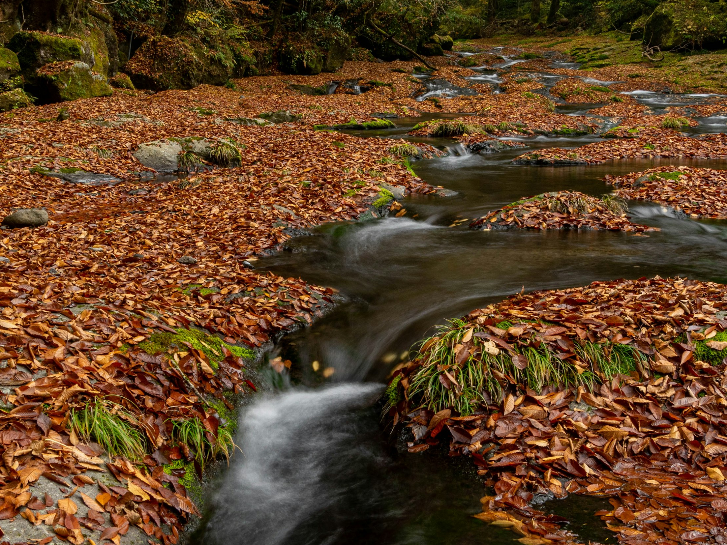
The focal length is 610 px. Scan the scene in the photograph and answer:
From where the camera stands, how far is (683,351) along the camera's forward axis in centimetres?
513

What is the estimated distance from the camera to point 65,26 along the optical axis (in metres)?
17.5

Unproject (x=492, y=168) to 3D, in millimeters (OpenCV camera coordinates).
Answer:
(2973, -2473, 14834)

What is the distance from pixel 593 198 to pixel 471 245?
286 cm

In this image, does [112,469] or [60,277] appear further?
[60,277]

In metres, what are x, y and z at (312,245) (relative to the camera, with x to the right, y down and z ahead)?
(-0.74, -0.38, 8.50)

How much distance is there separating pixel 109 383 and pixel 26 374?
1.80 ft

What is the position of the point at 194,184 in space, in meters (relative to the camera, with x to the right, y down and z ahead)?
(-3.05, -1.57, 10.62)

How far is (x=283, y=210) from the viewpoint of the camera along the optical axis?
9.36 meters

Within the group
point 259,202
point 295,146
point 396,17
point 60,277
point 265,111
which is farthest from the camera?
point 396,17

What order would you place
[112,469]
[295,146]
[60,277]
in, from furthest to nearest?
[295,146]
[60,277]
[112,469]

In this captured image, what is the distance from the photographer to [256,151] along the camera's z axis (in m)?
13.2

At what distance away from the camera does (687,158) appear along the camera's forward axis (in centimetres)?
1572

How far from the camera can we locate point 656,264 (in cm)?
813

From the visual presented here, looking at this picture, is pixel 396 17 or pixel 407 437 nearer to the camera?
pixel 407 437

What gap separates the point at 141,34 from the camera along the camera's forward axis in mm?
21768

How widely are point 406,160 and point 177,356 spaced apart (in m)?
10.2

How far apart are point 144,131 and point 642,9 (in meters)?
34.2

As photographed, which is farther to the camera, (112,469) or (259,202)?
(259,202)

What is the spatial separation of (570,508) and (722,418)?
147 cm

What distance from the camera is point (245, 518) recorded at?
4.22m

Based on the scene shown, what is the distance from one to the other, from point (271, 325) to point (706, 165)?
12.9 metres

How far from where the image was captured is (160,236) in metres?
7.95
